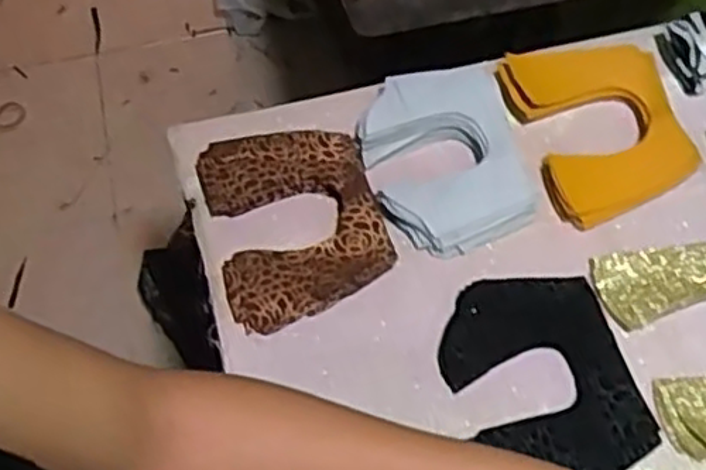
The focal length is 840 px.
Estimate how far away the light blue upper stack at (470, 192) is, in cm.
69.0
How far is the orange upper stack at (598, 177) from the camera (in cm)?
70.7
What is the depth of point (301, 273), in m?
0.658
